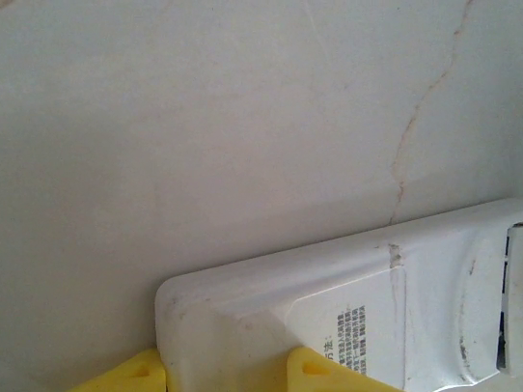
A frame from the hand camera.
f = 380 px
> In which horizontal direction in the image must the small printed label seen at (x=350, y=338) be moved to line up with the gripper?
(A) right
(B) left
B
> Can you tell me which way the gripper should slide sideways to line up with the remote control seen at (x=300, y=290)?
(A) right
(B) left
A
